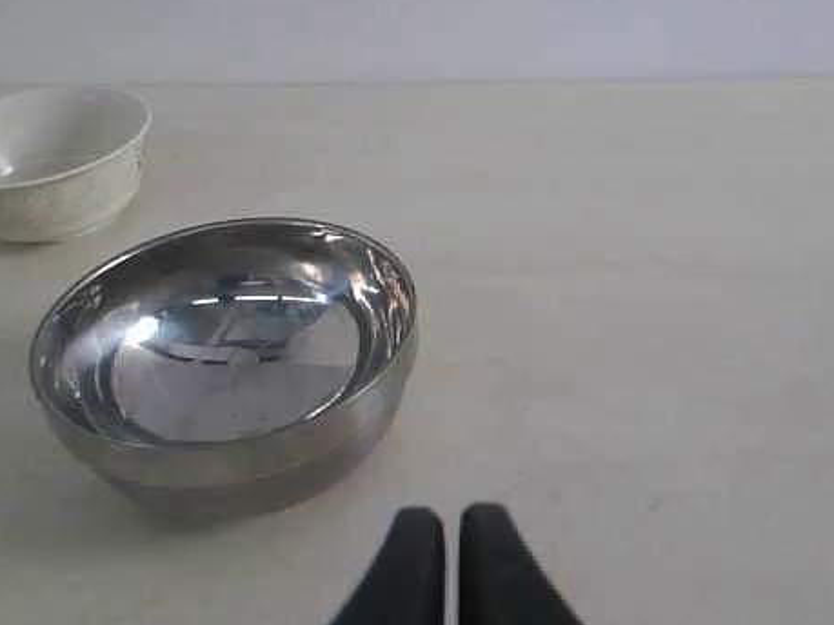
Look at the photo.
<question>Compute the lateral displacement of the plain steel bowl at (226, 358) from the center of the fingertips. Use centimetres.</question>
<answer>left 9.7 centimetres</answer>
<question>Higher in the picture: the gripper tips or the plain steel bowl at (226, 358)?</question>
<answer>the plain steel bowl at (226, 358)</answer>
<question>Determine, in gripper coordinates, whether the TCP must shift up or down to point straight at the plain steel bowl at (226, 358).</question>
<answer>down</answer>
